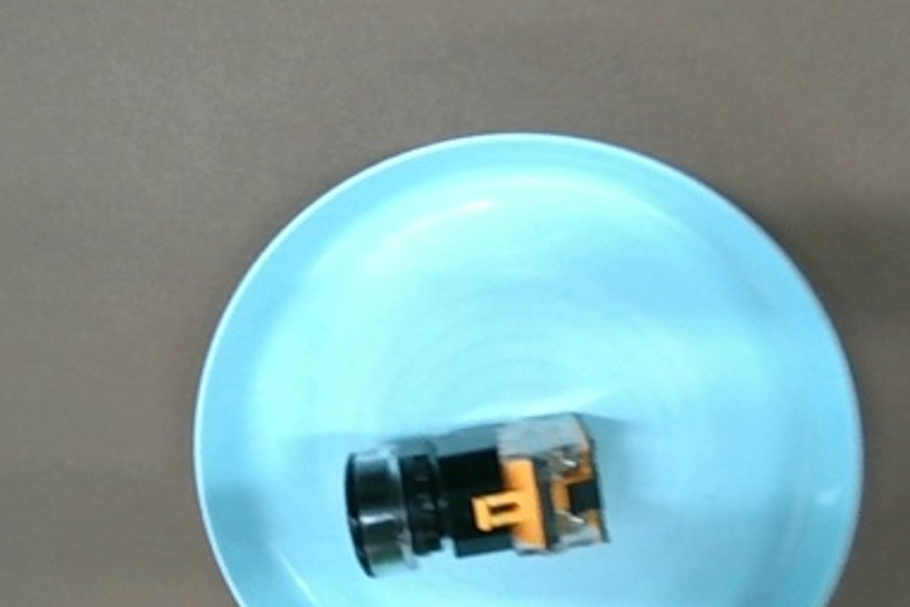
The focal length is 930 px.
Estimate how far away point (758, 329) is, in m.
0.254
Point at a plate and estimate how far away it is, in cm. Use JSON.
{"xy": [503, 277], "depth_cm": 26.0}
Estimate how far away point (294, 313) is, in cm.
26.3
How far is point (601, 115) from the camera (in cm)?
25.3
